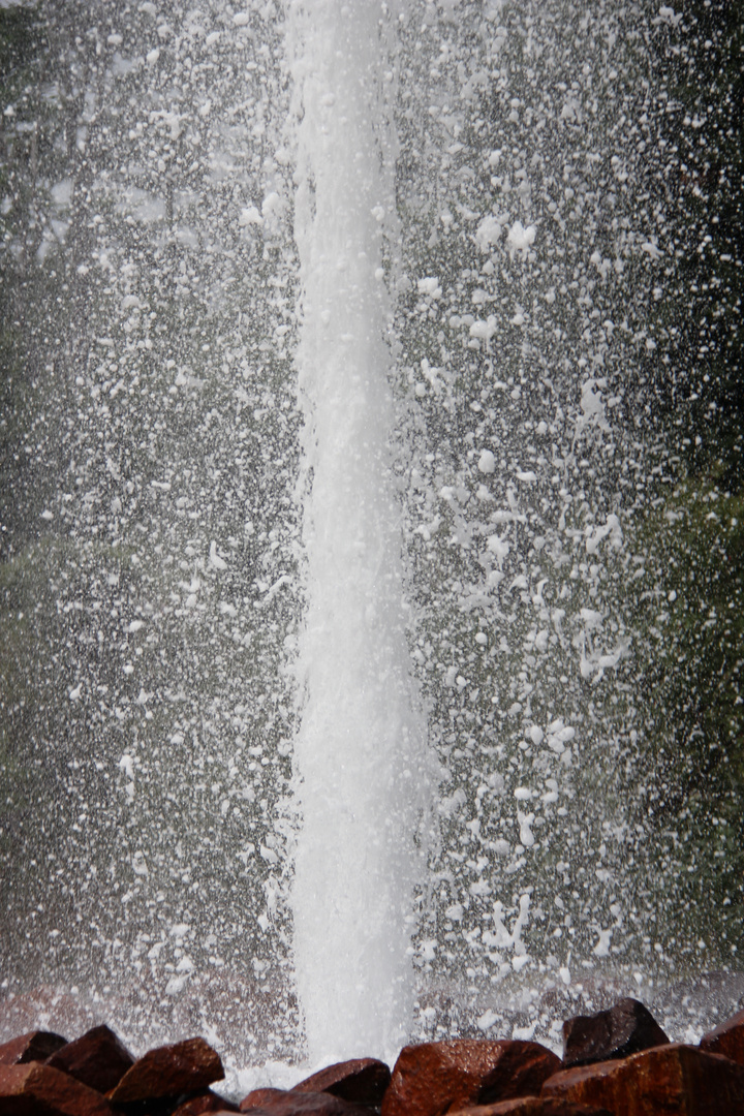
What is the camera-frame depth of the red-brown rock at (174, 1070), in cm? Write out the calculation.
Edges: (110, 1097), (223, 1067)
Actual size parallel to the image plane ≈ 28.7 cm
Size in pixels = √((223 − 110)² + (1097 − 1067)²) = 117 px
Focal length ≈ 4640 px
Depth = focal length × actual size ÷ size in pixels = 4640 × 28.7 ÷ 117 = 1138.2 cm
